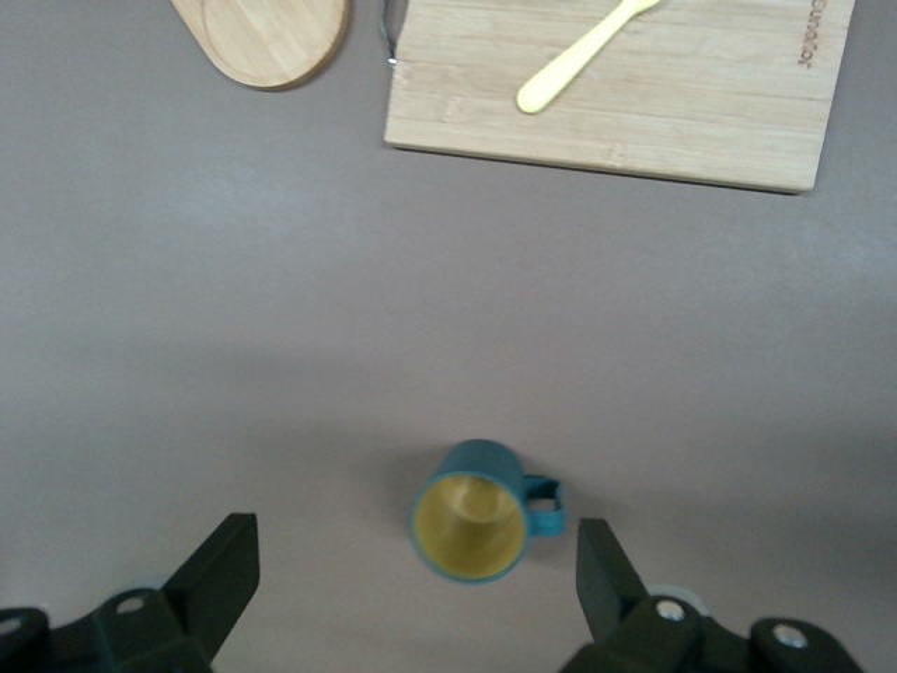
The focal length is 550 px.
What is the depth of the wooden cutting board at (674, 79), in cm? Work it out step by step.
Actual size ≈ 32.6 cm
Endpoints: (399, 49), (832, 97)
Size in the image = sqrt((832 - 399)^2 + (97 - 49)^2) = 436 px
Distance = focal length * actual size / size in the image = 550 * 32.6 / 436 = 41.1 cm
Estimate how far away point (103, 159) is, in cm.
50.1
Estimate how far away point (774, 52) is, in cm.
39.2
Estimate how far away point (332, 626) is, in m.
0.500
